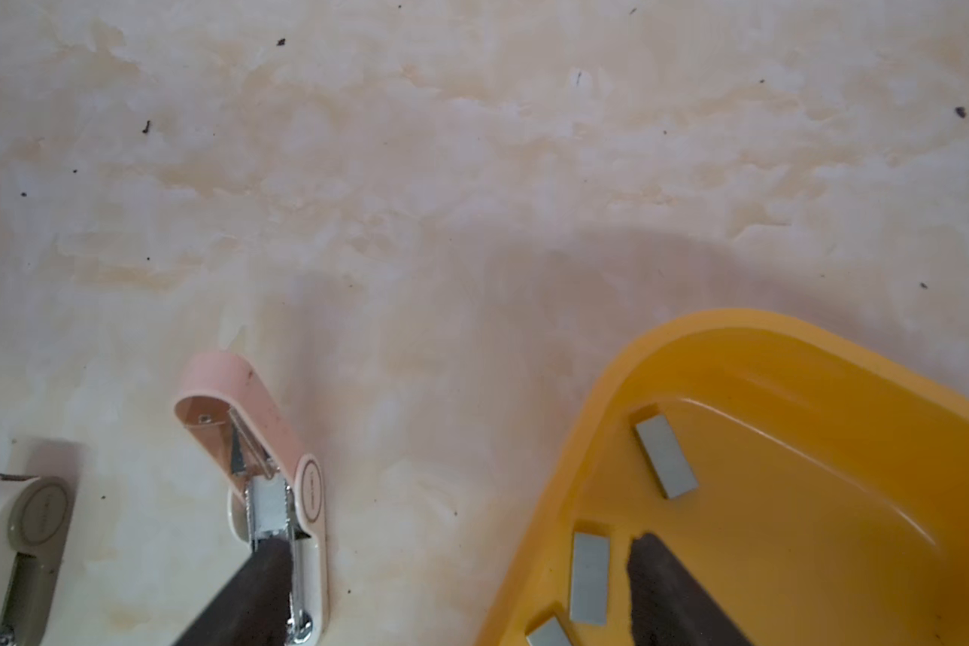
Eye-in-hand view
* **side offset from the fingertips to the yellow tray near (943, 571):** 6.7 in to the right
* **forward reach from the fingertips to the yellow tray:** 2.0 in
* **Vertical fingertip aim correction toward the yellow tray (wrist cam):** down
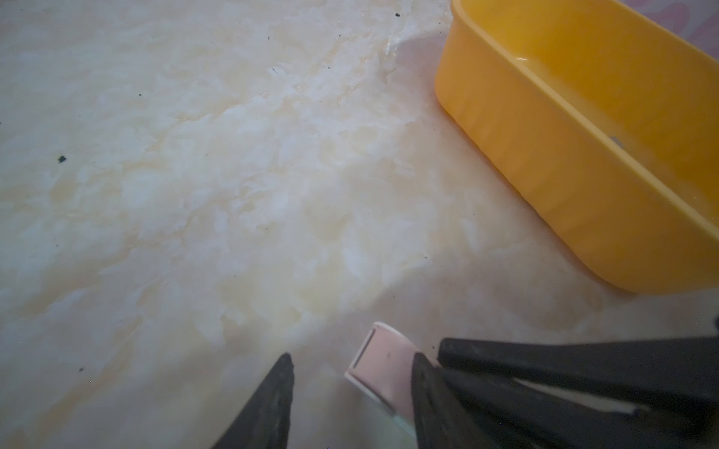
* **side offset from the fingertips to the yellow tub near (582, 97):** 9.1 in to the right
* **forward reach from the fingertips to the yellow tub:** 8.1 in
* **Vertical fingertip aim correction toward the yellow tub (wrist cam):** up
